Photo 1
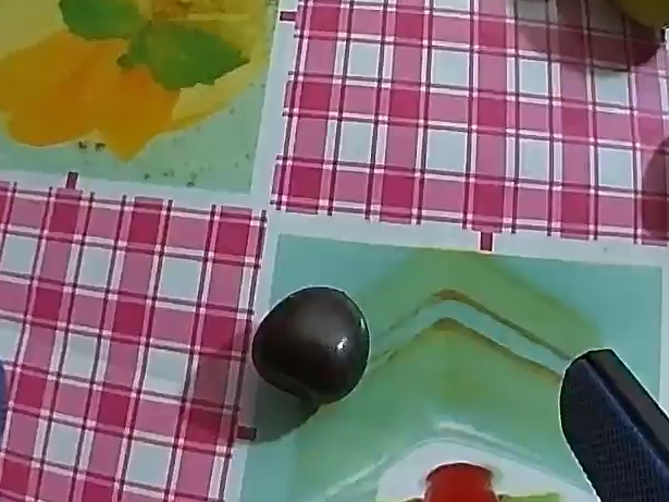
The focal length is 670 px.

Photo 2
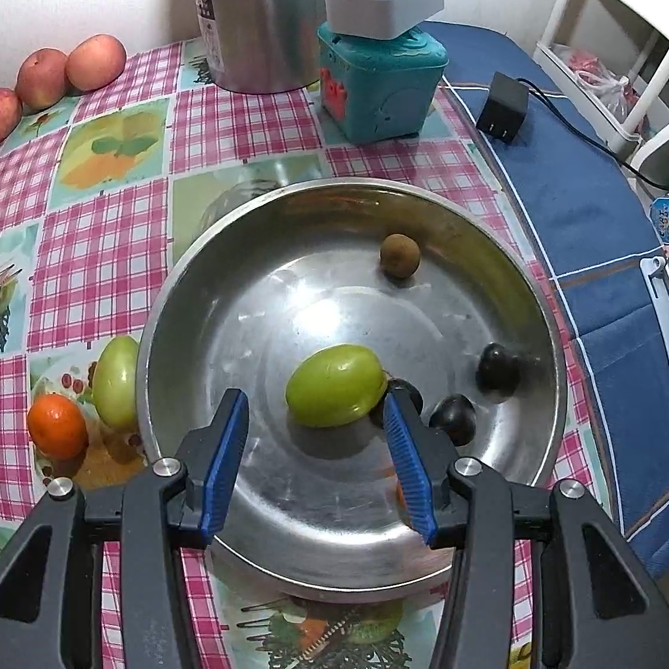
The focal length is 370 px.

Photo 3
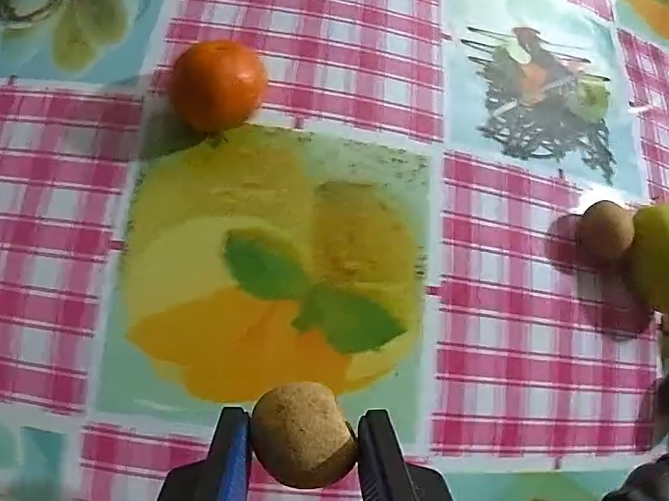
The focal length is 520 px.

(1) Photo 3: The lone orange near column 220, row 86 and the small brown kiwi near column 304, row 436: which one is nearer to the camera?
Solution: The small brown kiwi
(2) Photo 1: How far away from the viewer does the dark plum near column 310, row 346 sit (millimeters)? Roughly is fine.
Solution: About 154 mm
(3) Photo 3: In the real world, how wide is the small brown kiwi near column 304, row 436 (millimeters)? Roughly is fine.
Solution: About 21 mm
